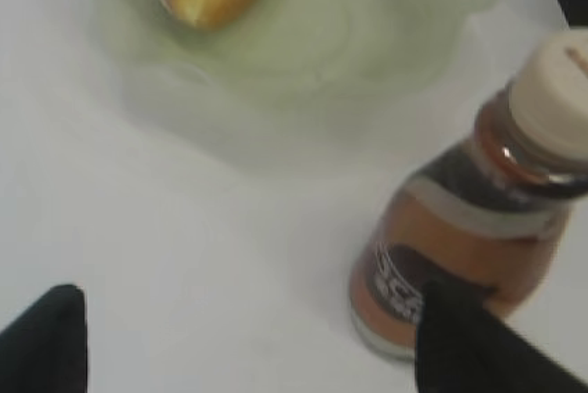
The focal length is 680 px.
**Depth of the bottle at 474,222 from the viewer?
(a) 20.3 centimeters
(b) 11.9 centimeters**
(a)

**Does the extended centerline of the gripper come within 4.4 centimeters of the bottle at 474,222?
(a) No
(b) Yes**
(a)

